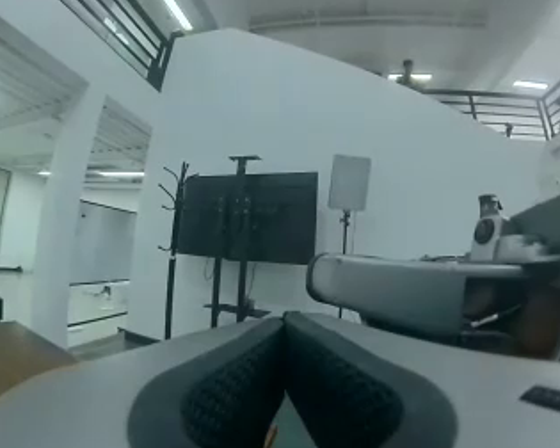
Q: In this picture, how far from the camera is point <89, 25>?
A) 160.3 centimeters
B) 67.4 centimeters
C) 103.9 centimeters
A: A
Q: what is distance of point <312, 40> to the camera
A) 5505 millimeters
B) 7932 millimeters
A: A
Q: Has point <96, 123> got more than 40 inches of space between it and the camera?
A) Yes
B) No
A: A
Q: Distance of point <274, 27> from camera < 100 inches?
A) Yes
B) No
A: B
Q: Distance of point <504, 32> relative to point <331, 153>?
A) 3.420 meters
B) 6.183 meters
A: B
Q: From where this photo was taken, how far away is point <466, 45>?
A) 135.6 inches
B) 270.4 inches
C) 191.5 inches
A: C
